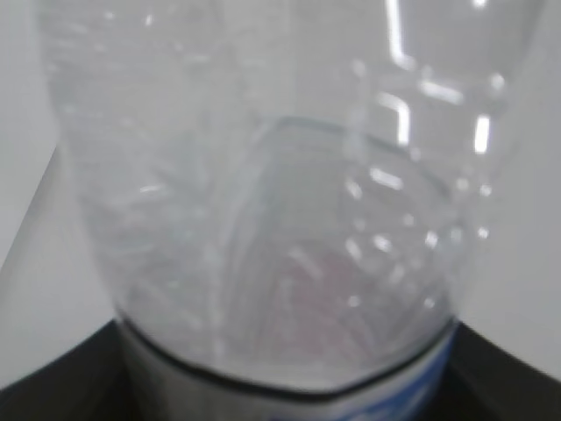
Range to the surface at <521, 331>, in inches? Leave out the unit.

7.0

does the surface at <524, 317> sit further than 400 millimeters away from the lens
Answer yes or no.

no

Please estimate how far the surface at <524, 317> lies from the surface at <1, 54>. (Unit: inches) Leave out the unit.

10.8

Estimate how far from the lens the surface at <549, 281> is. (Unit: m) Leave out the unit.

0.182

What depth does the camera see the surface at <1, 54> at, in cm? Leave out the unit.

21.8

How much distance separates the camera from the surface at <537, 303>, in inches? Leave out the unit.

7.1

